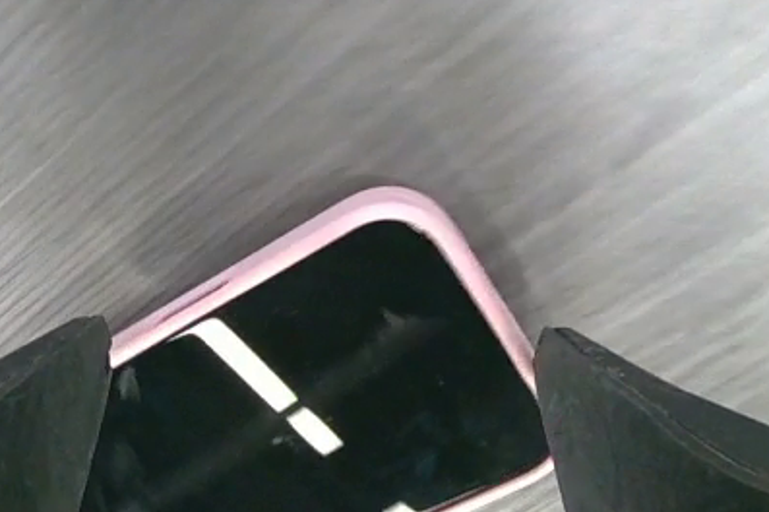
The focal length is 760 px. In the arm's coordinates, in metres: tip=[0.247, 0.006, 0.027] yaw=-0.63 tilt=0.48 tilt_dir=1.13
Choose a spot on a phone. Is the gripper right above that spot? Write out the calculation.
Phone: pixel (326, 402)
Where the gripper would land: (320, 331)
Error right in the picture ≈ 0.001 m
Error up in the picture ≈ -0.017 m
Picture right, in the arm's axes = (cos(yaw), sin(yaw)) = (cos(-0.63), sin(-0.63)) = (0.808, -0.589)
Picture up, in the arm's axes = (-sin(yaw), cos(yaw)) = (0.589, 0.808)
Move = error right * picture right + error up * picture up = 0.001 * (0.808, -0.589) + (-0.017) * (0.589, 0.808) = (-0.009, -0.014) m
Goal = tip + move = (0.247, 0.006) + (-0.009, -0.014) = (0.238, -0.008) m
Length of the move = sqrt((-0.009)^2 + (-0.014)^2) = 0.017 m
Lined up (within 0.02 m)? 0.017 < 0.02, so yes
